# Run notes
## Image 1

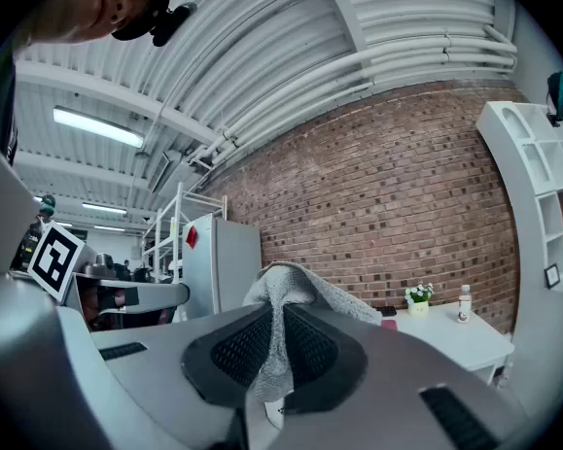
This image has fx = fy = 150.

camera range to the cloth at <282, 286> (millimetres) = 105
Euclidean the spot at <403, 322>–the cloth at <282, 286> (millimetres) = 931
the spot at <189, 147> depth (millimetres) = 1865
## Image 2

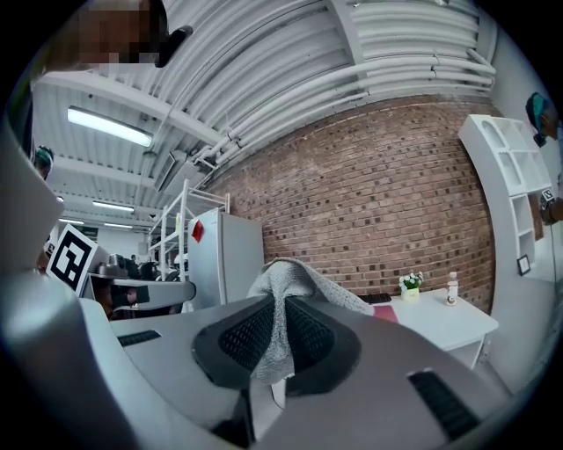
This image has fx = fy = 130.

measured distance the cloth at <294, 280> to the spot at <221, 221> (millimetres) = 931
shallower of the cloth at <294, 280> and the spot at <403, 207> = cloth at <294, 280>
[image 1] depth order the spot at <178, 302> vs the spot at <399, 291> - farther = spot at <399, 291>
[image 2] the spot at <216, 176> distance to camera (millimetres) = 2070
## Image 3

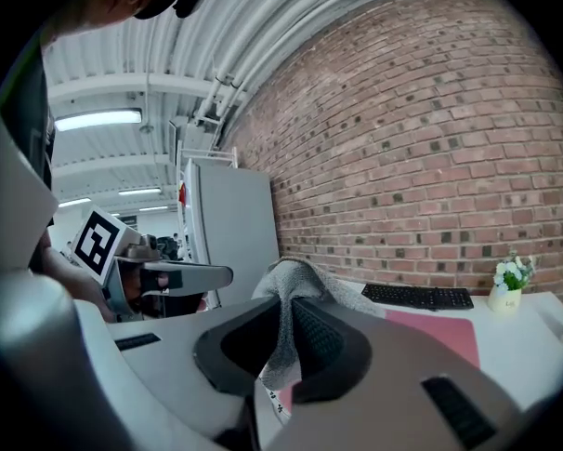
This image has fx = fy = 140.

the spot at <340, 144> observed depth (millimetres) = 632
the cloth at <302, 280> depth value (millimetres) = 105
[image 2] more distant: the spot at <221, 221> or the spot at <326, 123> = spot at <326, 123>
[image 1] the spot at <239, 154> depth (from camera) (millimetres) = 1850
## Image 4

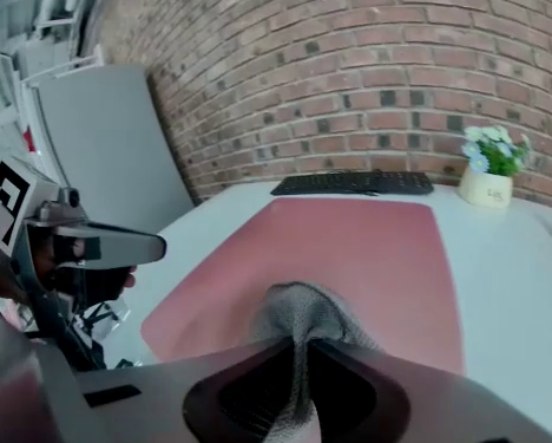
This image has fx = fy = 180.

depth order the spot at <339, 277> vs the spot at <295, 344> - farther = spot at <339, 277>
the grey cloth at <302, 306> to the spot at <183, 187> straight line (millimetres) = 1006
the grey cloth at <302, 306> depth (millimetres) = 103
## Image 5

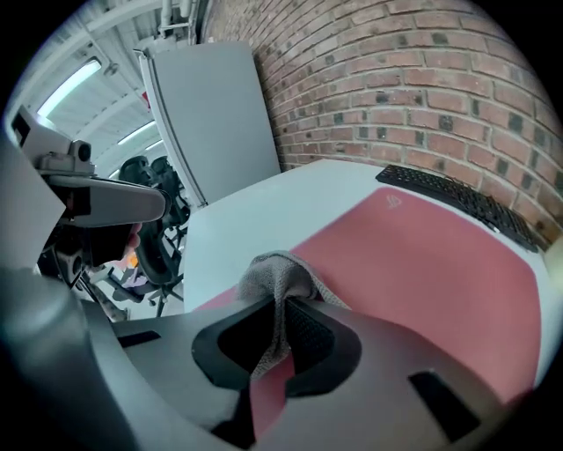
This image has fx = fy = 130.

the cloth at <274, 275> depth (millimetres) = 110
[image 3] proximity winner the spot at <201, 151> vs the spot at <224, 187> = spot at <224, 187>
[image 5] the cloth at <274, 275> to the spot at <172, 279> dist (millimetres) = 1063
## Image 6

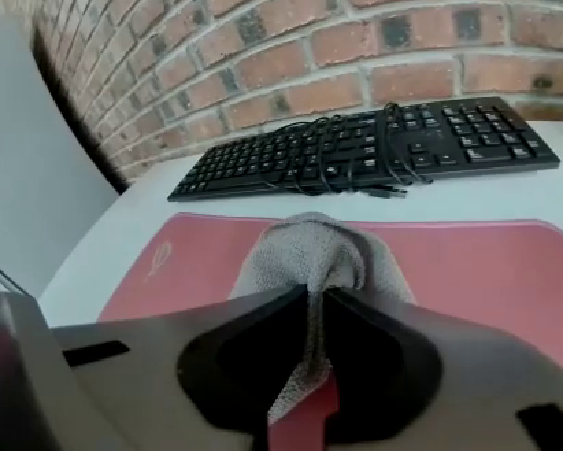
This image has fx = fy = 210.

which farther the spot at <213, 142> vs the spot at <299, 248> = spot at <213, 142>
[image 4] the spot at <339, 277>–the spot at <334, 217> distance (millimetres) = 158
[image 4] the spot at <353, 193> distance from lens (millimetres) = 423
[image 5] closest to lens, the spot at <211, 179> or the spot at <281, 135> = spot at <211, 179>
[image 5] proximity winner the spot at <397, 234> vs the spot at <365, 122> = spot at <397, 234>
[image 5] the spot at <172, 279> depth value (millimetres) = 761
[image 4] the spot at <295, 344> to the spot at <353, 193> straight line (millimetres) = 407
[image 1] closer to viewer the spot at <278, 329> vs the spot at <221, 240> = spot at <278, 329>
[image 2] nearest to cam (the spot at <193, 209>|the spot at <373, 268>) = spot at <373, 268>
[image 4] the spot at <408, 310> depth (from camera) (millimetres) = 142
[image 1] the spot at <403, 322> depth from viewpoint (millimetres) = 556
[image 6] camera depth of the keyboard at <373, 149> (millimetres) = 160
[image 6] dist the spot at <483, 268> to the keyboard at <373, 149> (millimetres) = 125
